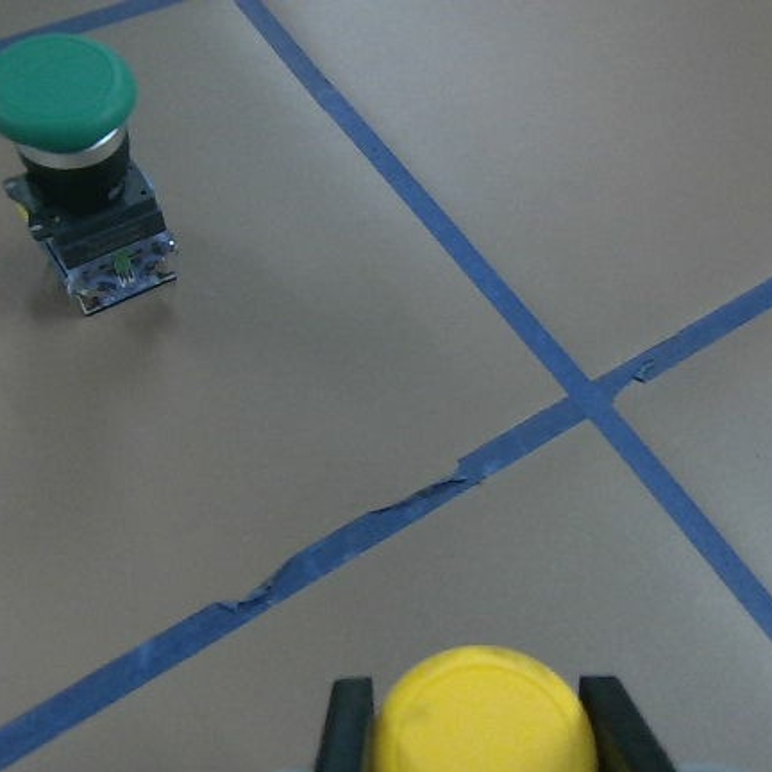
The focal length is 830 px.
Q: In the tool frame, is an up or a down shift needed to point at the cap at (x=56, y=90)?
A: Up.
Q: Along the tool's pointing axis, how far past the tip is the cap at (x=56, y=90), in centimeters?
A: 6.6 cm.
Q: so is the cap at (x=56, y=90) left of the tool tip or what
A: Yes.
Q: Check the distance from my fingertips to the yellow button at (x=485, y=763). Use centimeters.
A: 2.8 cm.
